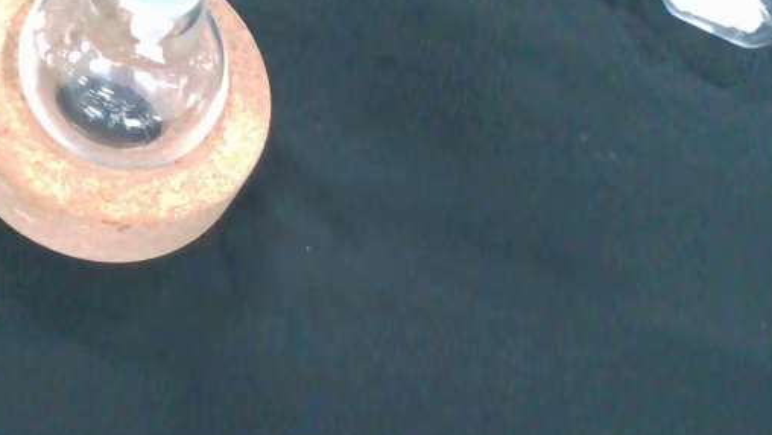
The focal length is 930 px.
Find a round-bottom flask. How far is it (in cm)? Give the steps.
Pixel: (123, 66)
Edge pixels: (20, 52), (225, 56)
Size in the image = √((225 - 20)² + (56 - 52)²) = 205 px
Real size ≈ 4.9 cm
Depth = focal length × real size / size in the image = 930 × 4.9 / 205 = 22.2 cm
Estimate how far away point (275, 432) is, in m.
0.251
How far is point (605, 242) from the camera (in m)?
0.313
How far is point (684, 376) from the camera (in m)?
0.309
